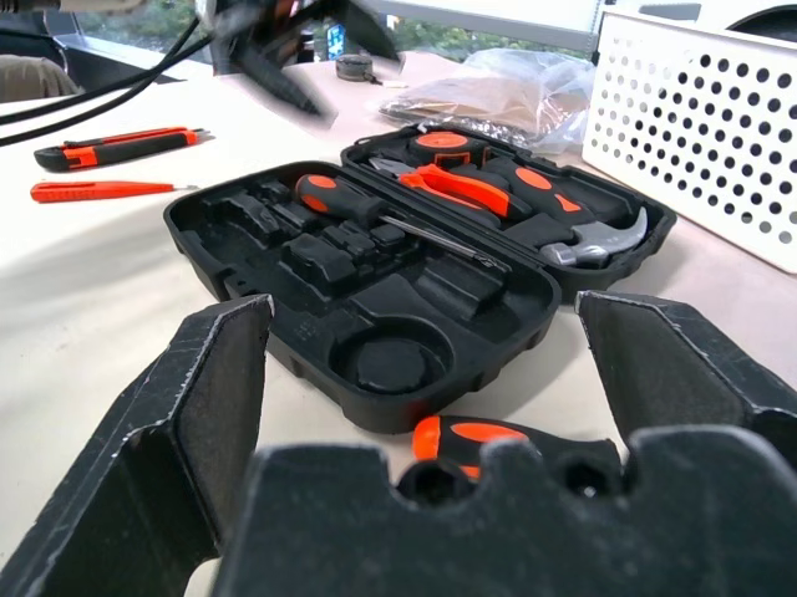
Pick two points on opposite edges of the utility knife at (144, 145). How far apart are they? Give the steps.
Physical size ≈ 17.0 cm
Edge pixels: (37, 161), (211, 136)
Size in the image = √((211 − 37)² + (161 − 136)²) = 176 px
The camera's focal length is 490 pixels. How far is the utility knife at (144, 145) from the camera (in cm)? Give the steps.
Distance from the camera = focal length × physical size / size in the image = 490 × 17.0 / 176 = 47.3 cm
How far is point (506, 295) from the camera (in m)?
0.30
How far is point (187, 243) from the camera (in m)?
0.30
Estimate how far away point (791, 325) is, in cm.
31.7
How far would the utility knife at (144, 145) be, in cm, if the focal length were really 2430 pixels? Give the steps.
Distance from the camera = focal length × physical size / size in the image = 2430 × 17.0 / 176 = 234.7 cm
